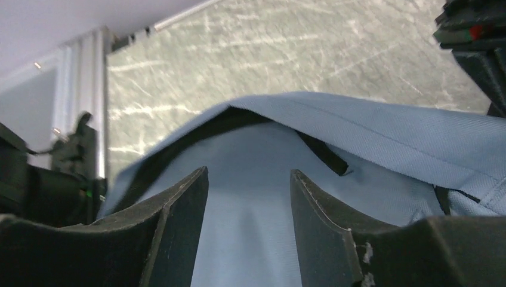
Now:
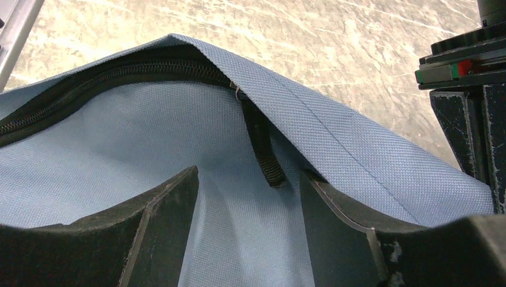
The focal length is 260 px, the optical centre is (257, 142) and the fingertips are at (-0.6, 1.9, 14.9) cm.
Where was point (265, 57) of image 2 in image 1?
[291, 57]
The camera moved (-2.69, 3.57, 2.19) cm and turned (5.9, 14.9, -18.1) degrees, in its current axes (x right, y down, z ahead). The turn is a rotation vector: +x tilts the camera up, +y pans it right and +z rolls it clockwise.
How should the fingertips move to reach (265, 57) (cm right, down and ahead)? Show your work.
In image 1: (291, 57)
Lens distortion: small
Corrected for the turn = (291, 57) rotated by (-5.9, -14.9, 18.1) degrees = (244, 90)
Parallax in y = 90 - 57 = 33 px
Pixels from centre = 90 - 142 = -52 px
Depth = (focal length × move down - pixels from centre × move ahead) / parallax = (260 × 3.57 - (-52) × 2.19) / 33 = (928.2 - (-113.88)) / 33 = 1042.08 / 33 = 31.6 cm
Right of the camera = (x - centre x) × depth / focal length = (265 - 257) × 31.6 / 260 = 1.0 cm
Down from the camera = (y - centre y) × depth / focal length = (57 - 142) × 31.6 / 260 = -10.3 cm
Offset = (right, down, depth) - fingertips = (1.0, -10.3, 31.6) - (-0.6, 1.9, 14.9) = (1.6, -12.2, 16.7) cm
Is that point where the fingertips would close? no
